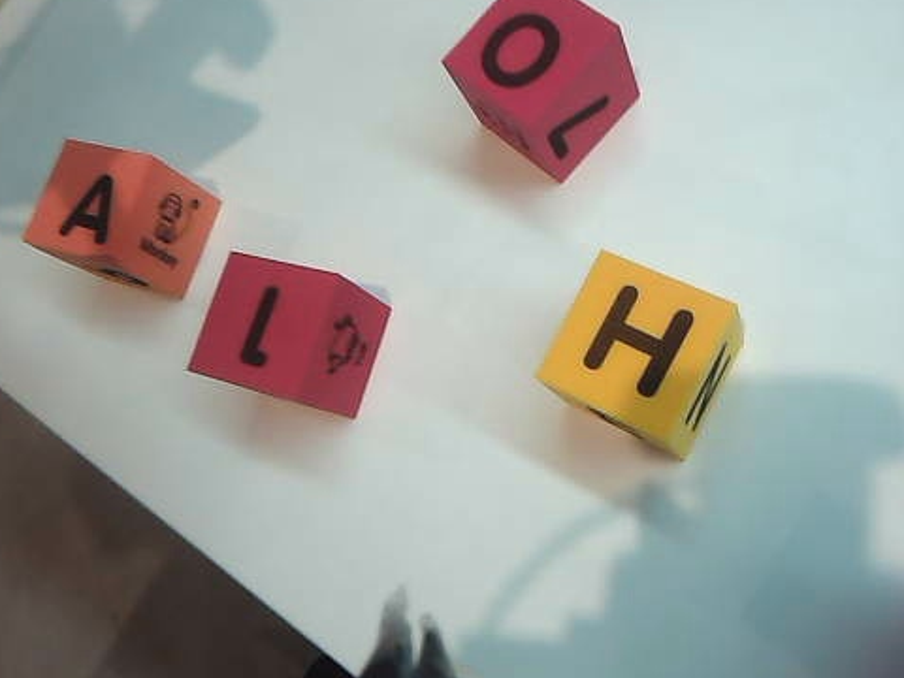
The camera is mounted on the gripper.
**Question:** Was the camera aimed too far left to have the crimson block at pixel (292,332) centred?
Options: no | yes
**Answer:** no

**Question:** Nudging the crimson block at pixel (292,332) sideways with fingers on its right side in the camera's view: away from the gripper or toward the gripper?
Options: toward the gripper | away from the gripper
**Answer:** away from the gripper

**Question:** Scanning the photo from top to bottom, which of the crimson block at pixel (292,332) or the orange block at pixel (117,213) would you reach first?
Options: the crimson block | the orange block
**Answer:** the orange block

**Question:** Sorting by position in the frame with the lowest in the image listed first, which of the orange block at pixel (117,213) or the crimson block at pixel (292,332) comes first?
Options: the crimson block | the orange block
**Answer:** the crimson block

